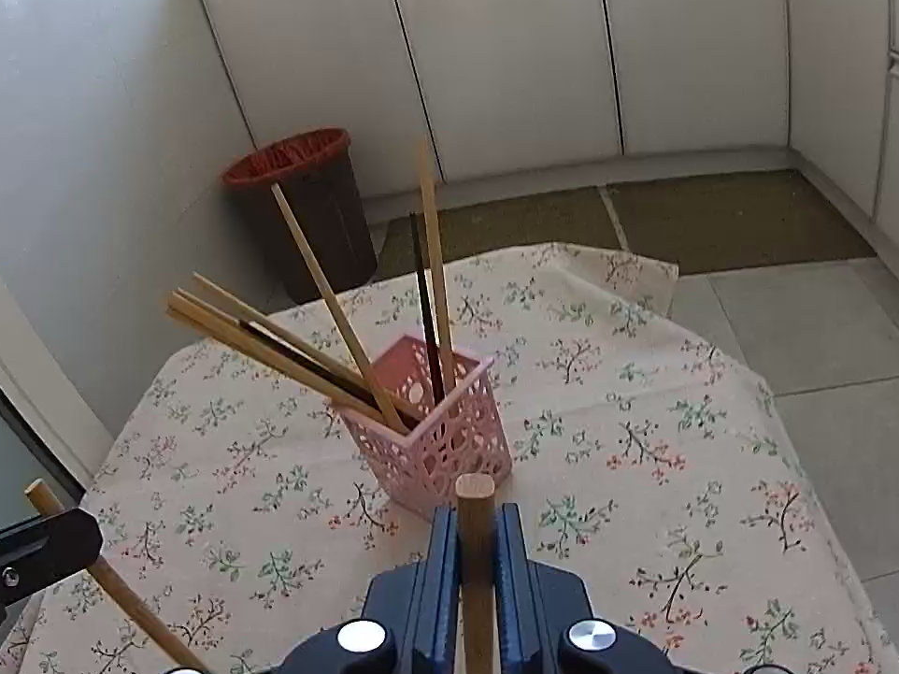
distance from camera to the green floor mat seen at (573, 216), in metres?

1.184 meters

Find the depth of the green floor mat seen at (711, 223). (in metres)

1.073 meters

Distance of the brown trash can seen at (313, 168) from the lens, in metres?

0.942 meters

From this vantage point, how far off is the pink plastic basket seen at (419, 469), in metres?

0.329 meters

